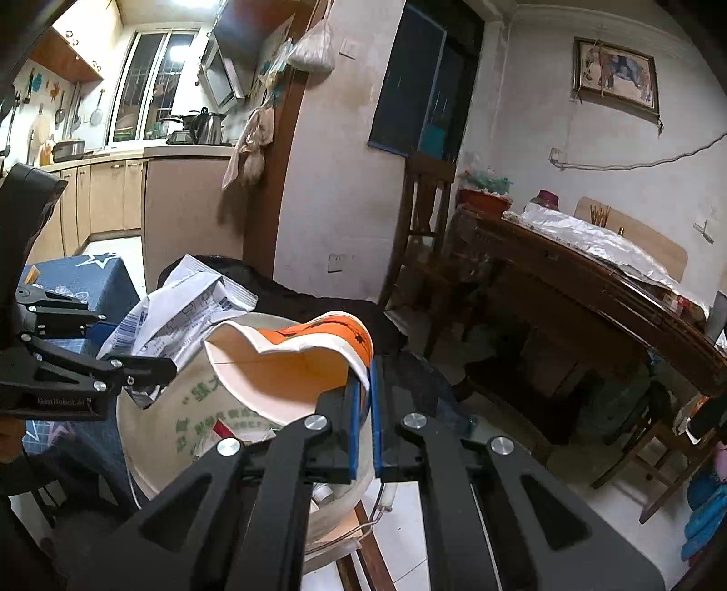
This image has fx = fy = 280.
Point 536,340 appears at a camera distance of 828 mm.
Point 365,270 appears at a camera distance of 1446 mm.
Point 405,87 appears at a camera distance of 1100 mm.
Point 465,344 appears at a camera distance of 1454 mm.
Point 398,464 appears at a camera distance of 68 mm.
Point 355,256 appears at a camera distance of 1356 mm.
